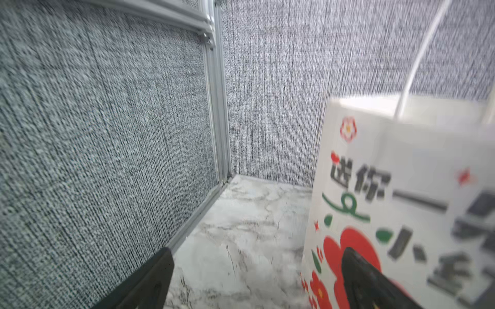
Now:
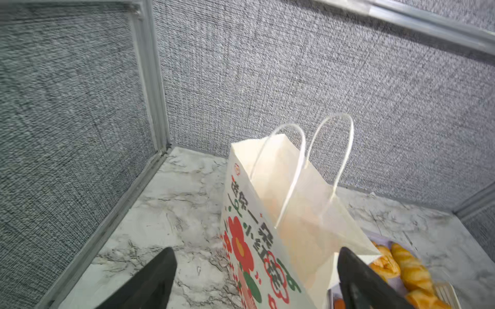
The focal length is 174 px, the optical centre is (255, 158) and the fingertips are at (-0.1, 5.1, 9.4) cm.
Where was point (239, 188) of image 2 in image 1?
[355, 165]
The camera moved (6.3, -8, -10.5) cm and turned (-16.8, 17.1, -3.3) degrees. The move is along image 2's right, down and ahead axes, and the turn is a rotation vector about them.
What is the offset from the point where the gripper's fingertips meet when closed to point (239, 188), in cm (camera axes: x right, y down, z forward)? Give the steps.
In image 1: (355, 165)
Lens distortion: small
With the camera's turn undone = (355, 165) rotated by (16.8, -17.1, 3.3) degrees = (297, 119)
Shift in y = 119 - 188 = -69 px
Pixels from centre = 119 - 158 = -39 px
Depth = (focal length × move down - pixels from centre × move ahead) / shift = (174 × (-8) - (-39) × (-10.5)) / (-69) = (-1392 - 409.5) / (-69) = -1801.5 / (-69) = 26.1 cm
Right of the camera ≈ -2.4 cm
Down from the camera ≈ 4.3 cm
Offset = (right, down, depth) - fingertips = (-2.4, 4.3, 26.1) - (-0.1, 5.1, 9.4) = (-2.3, -0.8, 16.7) cm
Is that point where the fingertips would close? no
